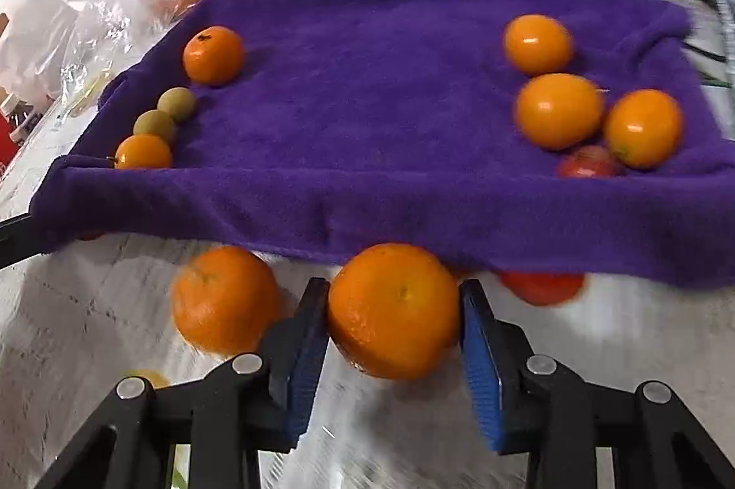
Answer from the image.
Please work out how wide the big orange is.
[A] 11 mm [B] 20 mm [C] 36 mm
[C] 36 mm
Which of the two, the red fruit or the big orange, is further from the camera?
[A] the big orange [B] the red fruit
[B] the red fruit
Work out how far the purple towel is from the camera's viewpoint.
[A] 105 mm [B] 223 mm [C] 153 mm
[B] 223 mm
